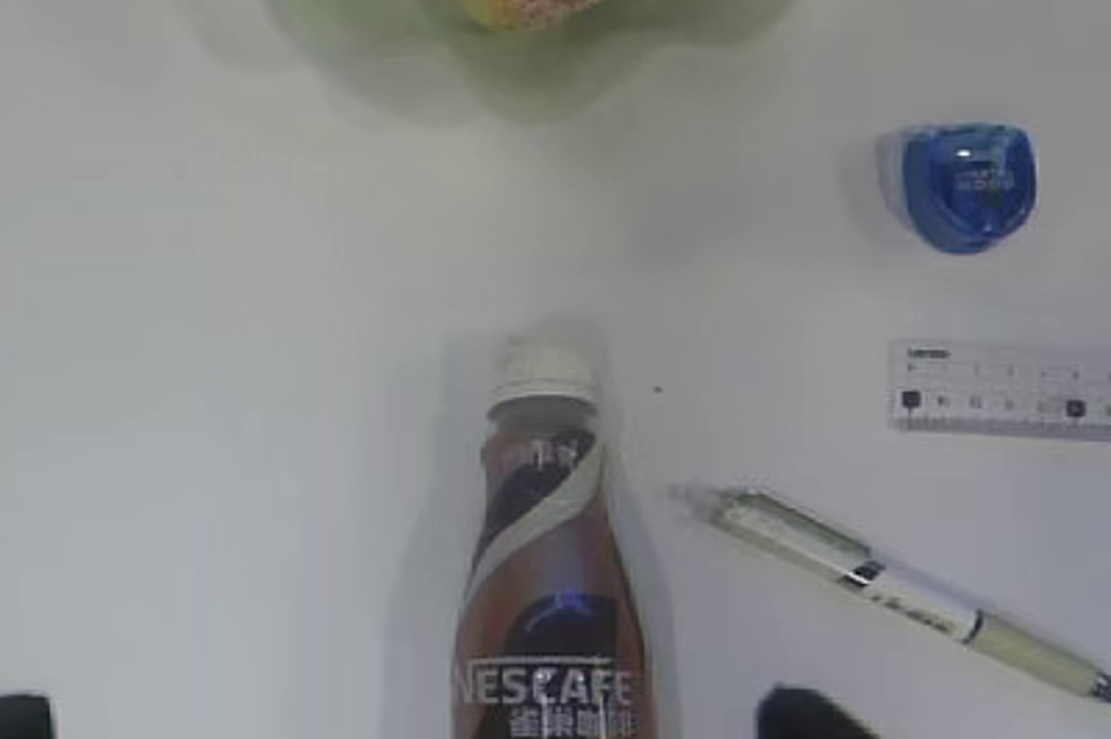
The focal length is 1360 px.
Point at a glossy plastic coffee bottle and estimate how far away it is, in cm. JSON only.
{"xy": [556, 657], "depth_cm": 37.3}
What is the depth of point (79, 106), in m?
0.462
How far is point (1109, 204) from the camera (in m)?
0.452
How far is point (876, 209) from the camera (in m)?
0.453
